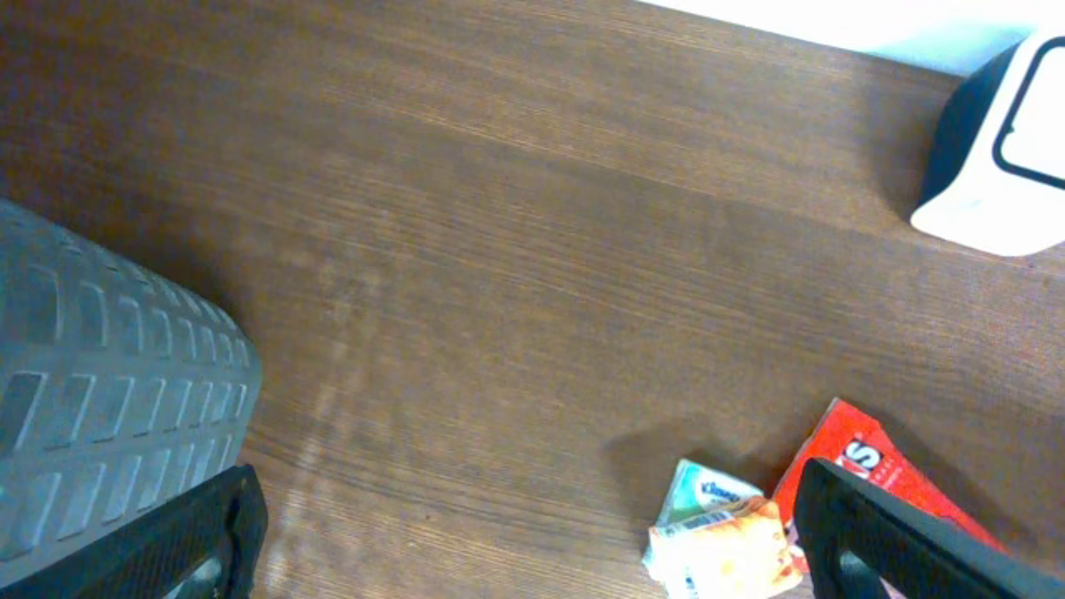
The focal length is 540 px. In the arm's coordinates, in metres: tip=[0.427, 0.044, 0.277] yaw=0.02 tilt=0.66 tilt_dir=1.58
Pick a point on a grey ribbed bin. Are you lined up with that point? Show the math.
Grey ribbed bin: pixel (130, 371)
Going straight down, the gripper lands at: (529, 432)
Offset right in the picture ≈ -0.168 m
Offset up in the picture ≈ 0.028 m
Picture right, in the arm's axes = (cos(yaw), sin(yaw)) = (cos(0.02), sin(0.02)) = (1.000, 0.020)
Picture up, in the arm's axes = (-sin(yaw), cos(yaw)) = (-0.020, 1.000)
Move = offset right × picture right + offset up × picture up = -0.168 × (1.000, 0.020) + 0.028 × (-0.020, 1.000) = (-0.169, 0.025) m
Goal = tip + move = (0.427, 0.044) + (-0.169, 0.025) = (0.258, 0.069) m
Length of the move = √((-0.169)² + 0.025²) = 0.171 m
Lined up (within 0.02 m)? 0.171 ≥ 0.02, so no
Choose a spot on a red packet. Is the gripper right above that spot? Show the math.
Red packet: pixel (849, 440)
Going straight down, the gripper lands at: (529, 432)
Offset right in the picture ≈ 0.219 m
Offset up in the picture ≈ -0.004 m
Picture right, in the arm's axes = (cos(yaw), sin(yaw)) = (cos(0.02), sin(0.02)) = (1.000, 0.020)
Picture up, in the arm's axes = (-sin(yaw), cos(yaw)) = (-0.020, 1.000)
Move = offset right × picture right + offset up × picture up = 0.219 × (1.000, 0.020) + (-0.004) × (-0.020, 1.000) = (0.219, 0.000) m
Goal = tip + move = (0.427, 0.044) + (0.219, 0.000) = (0.646, 0.044) m
Length of the move = √(0.219² + 0.000²) = 0.219 m
Lined up (within 0.02 m)? 0.219 ≥ 0.02, so no
